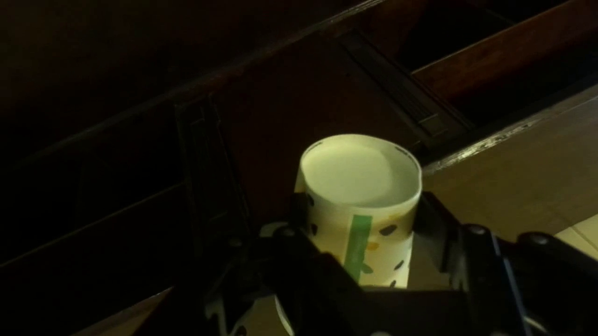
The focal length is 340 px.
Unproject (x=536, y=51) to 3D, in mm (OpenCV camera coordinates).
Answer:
(258, -131, 377)

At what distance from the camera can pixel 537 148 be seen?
289 mm

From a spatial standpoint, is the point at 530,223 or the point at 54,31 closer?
the point at 54,31

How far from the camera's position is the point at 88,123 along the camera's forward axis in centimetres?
40.5

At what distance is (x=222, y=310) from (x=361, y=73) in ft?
1.01

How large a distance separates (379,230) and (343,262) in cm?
2.3

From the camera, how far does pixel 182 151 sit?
0.36 meters

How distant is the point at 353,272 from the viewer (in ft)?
0.52

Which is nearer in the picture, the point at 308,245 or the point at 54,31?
the point at 308,245

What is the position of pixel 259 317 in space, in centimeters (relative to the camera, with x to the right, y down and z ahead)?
(-3.8, 13.3, 30.8)

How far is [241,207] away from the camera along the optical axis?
29.2 centimetres

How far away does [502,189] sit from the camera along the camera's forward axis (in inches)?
12.37

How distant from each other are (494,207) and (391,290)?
0.945 feet

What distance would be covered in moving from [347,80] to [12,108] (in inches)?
14.09

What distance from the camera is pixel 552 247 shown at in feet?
0.37

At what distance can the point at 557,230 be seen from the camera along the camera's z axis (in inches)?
17.68

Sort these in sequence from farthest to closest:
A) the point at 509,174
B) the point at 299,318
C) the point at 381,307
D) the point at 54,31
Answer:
the point at 54,31
the point at 509,174
the point at 299,318
the point at 381,307

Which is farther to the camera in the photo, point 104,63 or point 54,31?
point 104,63

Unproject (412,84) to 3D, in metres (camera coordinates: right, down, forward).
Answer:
(0.108, -0.083, 0.332)

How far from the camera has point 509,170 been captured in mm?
296

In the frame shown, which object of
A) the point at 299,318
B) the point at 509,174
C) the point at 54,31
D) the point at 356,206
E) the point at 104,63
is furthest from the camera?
the point at 104,63

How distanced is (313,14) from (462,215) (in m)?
0.28

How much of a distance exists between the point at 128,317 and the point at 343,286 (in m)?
0.22
